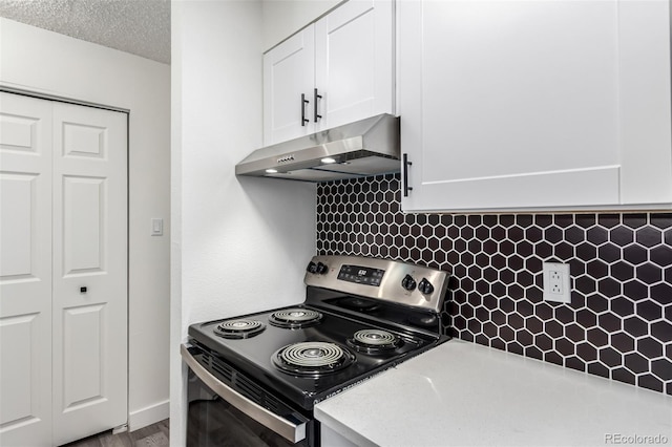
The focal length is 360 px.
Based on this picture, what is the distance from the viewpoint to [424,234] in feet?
4.77

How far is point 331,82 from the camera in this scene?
1.34m

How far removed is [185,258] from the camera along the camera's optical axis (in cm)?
147

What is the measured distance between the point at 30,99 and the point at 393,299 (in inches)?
88.0

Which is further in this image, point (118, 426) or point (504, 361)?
point (118, 426)

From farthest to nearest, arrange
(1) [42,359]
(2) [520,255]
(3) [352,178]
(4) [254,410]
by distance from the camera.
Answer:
(1) [42,359] → (3) [352,178] → (2) [520,255] → (4) [254,410]

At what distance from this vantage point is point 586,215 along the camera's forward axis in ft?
3.42

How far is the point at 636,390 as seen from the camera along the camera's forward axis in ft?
3.11

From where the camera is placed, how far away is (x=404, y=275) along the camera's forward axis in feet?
4.75

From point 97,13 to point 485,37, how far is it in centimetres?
197

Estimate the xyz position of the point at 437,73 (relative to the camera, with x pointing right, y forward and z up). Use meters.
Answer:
(0.29, 1.02, 0.42)

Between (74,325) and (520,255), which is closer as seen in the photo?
(520,255)

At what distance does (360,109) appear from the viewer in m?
1.23

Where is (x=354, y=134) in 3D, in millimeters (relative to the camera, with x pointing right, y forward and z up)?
(55, 1089, 266)

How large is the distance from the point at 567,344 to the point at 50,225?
2.55 m

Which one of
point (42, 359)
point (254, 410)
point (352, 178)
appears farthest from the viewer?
point (42, 359)

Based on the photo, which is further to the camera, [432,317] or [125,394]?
[125,394]

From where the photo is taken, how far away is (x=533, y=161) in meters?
0.84

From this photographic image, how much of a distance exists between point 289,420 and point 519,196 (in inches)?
30.5

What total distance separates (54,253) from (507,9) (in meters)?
2.47

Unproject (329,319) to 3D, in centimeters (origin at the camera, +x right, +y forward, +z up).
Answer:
(-3, 159, -42)

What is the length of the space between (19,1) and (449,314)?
8.09 ft

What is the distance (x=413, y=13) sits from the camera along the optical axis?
42.4 inches
